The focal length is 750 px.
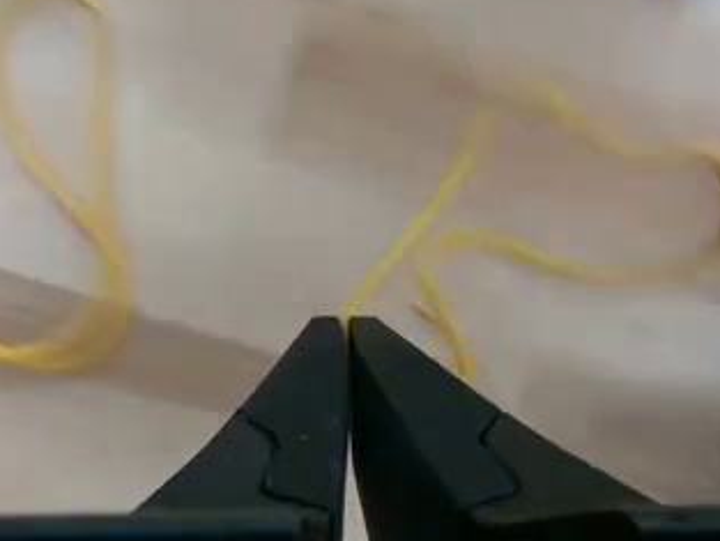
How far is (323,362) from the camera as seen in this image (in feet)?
0.292

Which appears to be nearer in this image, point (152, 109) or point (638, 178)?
point (152, 109)

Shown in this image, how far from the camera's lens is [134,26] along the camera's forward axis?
17.3cm

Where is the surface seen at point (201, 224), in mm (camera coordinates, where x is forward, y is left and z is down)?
(176, 38, -11)

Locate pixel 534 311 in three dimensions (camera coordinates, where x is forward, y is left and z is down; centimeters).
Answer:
(19.0, -4.2, 1.0)

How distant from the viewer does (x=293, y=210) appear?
0.591 ft

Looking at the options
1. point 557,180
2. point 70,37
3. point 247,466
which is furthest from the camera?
point 557,180

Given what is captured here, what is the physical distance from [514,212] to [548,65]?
0.038 meters

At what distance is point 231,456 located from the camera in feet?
0.217

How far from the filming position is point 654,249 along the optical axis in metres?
0.195

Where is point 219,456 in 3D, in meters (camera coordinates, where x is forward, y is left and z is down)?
(0.066, 0.013, 0.016)

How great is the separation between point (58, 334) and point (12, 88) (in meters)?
0.059

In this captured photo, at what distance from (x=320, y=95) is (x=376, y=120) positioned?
0.015 meters

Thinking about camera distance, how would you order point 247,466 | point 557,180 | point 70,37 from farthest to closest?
point 557,180 > point 70,37 > point 247,466

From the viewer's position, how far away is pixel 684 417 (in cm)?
19.7

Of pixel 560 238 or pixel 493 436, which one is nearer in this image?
pixel 493 436

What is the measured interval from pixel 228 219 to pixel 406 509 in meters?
0.111

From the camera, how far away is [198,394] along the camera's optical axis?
177mm

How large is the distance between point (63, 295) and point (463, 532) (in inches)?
5.28

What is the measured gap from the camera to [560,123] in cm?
19.1

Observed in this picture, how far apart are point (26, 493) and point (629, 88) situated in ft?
0.582

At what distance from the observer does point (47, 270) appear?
17.0 centimetres
